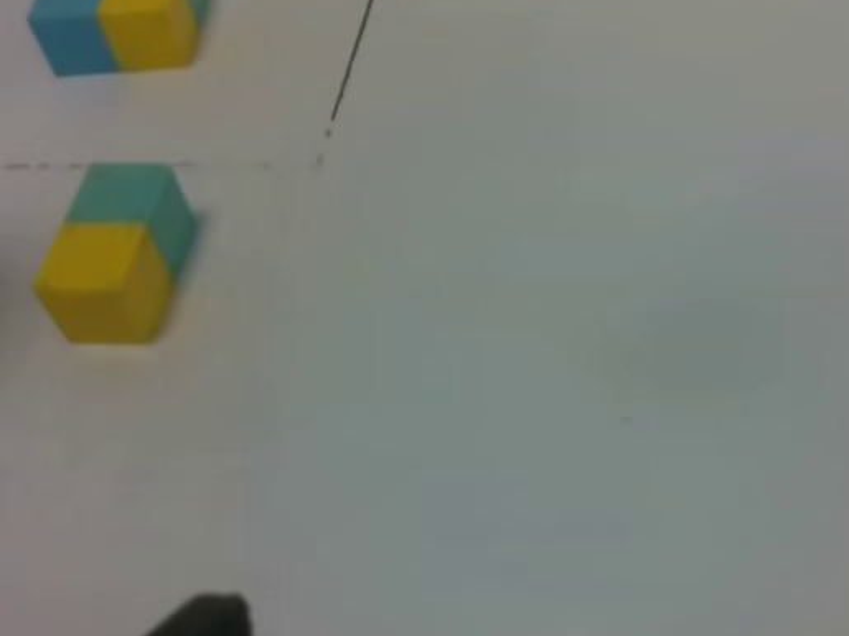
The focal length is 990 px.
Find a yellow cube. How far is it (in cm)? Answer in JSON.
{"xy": [104, 285], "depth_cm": 42.4}
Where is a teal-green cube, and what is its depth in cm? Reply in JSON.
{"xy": [119, 191], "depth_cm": 45.9}
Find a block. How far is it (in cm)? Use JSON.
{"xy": [63, 22], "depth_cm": 54.3}
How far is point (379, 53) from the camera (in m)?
0.572
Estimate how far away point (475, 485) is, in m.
0.395
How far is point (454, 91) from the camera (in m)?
0.547
